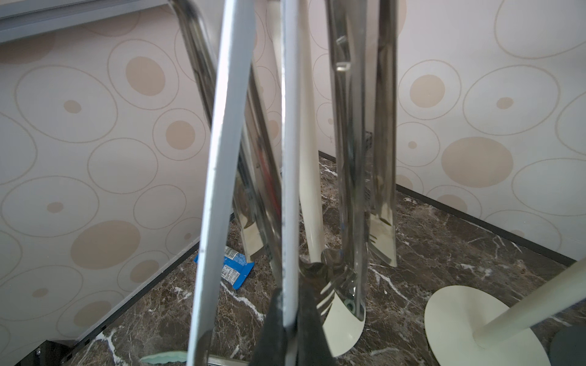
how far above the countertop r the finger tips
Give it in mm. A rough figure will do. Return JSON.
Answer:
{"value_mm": 294}
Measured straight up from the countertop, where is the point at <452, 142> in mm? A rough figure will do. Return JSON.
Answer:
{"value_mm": 122}
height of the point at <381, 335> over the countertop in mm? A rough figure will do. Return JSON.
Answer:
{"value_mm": 0}
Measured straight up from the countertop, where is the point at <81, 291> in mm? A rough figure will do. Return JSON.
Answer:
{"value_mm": 42}
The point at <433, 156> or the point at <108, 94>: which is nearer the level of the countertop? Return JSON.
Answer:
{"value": "point at <433, 156>"}
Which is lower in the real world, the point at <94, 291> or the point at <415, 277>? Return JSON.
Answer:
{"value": "point at <415, 277>"}
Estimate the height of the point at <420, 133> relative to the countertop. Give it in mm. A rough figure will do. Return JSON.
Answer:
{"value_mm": 123}
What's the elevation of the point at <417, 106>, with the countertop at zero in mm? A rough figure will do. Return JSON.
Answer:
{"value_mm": 177}
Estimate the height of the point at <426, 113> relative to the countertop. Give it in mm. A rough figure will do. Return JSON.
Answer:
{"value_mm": 167}
